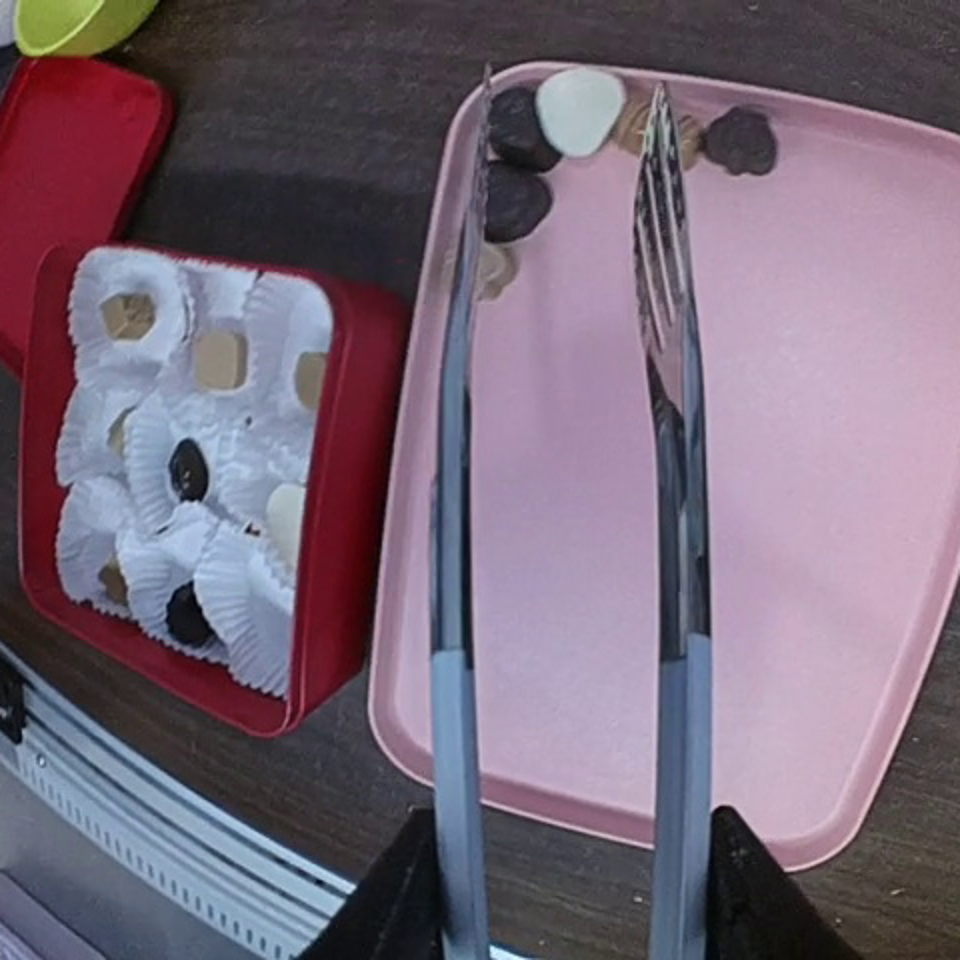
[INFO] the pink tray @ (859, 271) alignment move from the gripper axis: 105 mm right, then 66 mm up.
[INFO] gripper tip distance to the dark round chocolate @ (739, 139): 218 mm.
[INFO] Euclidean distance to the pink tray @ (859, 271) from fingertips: 211 mm.
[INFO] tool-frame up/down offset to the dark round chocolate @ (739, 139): 110 mm up.
